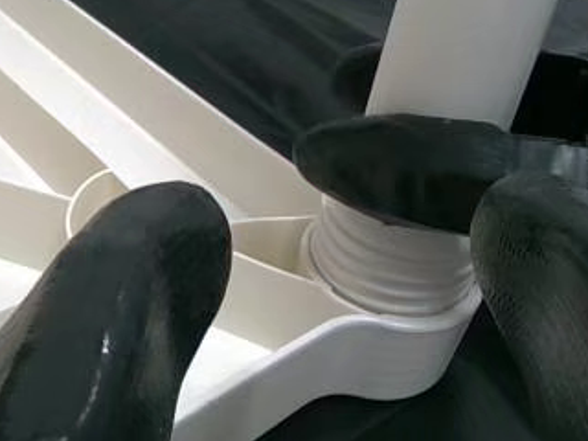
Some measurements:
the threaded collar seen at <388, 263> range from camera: 17.9 centimeters.
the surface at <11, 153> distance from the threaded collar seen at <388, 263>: 13.9 centimeters.
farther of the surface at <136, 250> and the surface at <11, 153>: The surface at <11, 153>.
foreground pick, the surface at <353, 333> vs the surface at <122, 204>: The surface at <122, 204>.
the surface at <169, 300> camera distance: 7.8 centimeters.
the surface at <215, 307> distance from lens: 9.9 centimeters.
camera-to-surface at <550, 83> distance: 18.4 centimeters.
